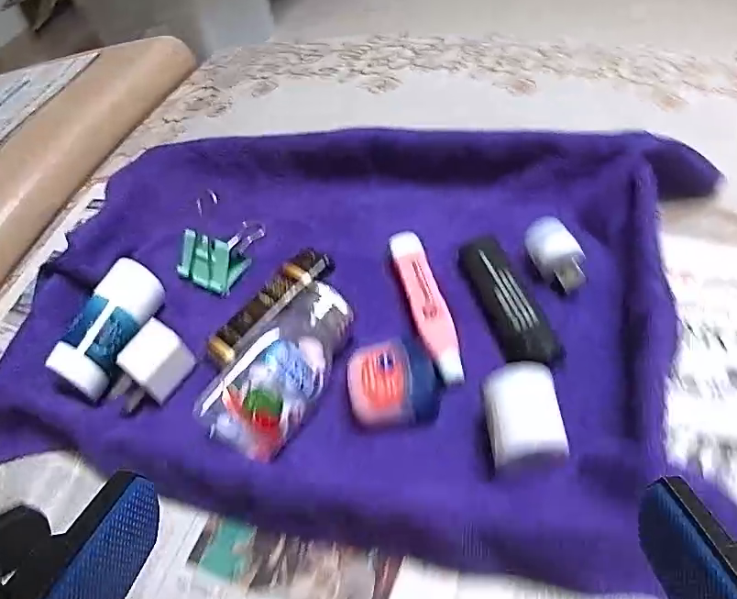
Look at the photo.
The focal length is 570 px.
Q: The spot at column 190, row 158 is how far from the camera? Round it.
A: It's roughly 14 in from the lens.
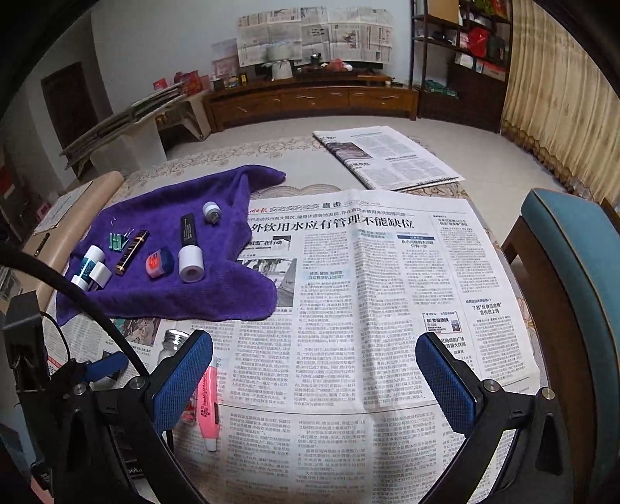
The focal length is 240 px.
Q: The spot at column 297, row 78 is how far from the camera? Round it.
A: It's roughly 58 in from the lens.
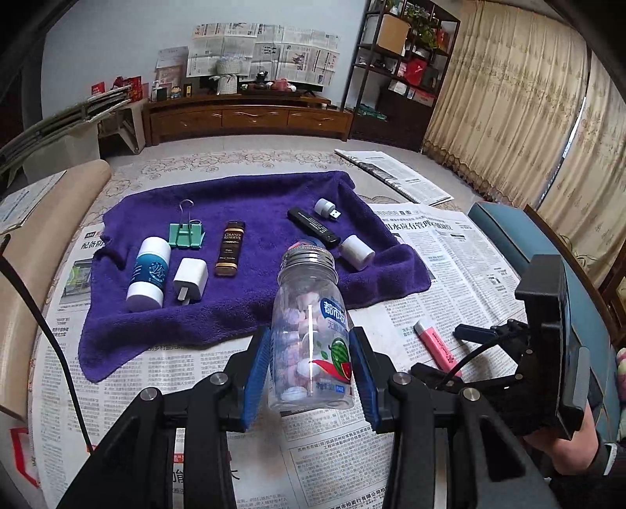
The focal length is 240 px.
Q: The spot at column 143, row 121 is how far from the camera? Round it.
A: It's roughly 51 in from the lens.
